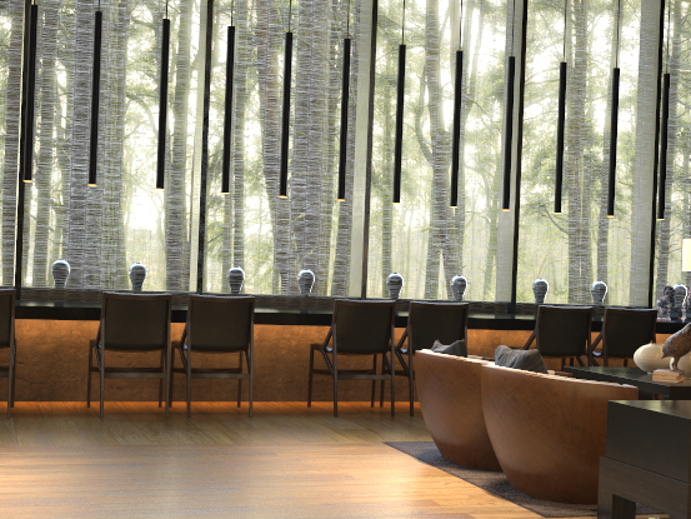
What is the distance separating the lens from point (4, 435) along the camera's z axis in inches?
250

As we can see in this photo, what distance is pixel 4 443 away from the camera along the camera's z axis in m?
6.08

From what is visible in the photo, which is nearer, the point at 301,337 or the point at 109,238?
the point at 301,337

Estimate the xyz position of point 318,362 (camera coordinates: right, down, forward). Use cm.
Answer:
(-21, 80, 859)

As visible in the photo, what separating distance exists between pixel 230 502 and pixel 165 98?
13.8 ft

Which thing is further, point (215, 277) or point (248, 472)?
point (215, 277)

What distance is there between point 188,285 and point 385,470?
425 cm

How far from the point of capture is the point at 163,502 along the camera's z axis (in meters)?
4.73

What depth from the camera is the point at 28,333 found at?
7.91 metres

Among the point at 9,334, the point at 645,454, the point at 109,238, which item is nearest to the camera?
the point at 645,454

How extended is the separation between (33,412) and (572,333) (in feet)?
13.1

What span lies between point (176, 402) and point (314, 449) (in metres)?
2.22

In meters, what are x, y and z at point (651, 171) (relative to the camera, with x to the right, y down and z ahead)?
(3.02, -0.86, 10.95)

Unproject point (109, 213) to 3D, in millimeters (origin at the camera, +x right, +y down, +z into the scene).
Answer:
(-4708, -917, 22063)

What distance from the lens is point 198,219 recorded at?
31.4ft

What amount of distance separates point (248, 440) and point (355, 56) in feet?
15.1

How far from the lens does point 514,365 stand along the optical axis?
5.11 m

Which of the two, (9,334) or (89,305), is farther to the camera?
(89,305)

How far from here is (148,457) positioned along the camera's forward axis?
5.82 metres

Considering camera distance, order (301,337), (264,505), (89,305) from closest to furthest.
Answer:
(264,505) < (89,305) < (301,337)

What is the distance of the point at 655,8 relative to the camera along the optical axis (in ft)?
36.1

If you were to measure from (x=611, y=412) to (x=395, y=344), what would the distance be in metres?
3.89

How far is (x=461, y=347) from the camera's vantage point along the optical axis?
5.85 metres
